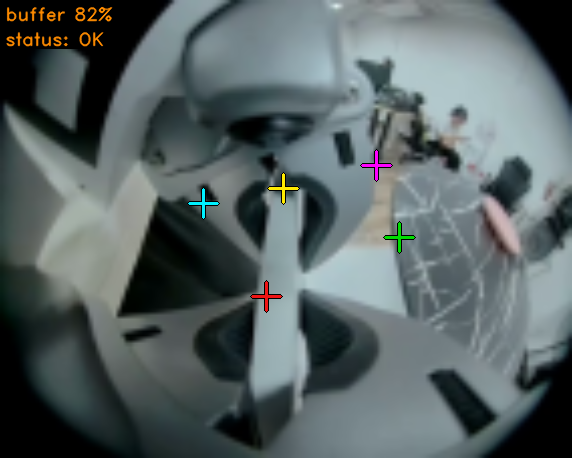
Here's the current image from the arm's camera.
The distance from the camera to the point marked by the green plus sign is 20.8 cm.
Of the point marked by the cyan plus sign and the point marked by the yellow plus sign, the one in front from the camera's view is the point marked by the cyan plus sign.
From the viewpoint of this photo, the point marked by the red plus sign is 6.3 cm away.
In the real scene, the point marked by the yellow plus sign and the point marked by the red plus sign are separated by 6.8 cm, point to point.
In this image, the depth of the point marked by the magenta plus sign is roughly 150.4 cm.
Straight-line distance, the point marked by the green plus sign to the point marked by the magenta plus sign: 180.8 cm.
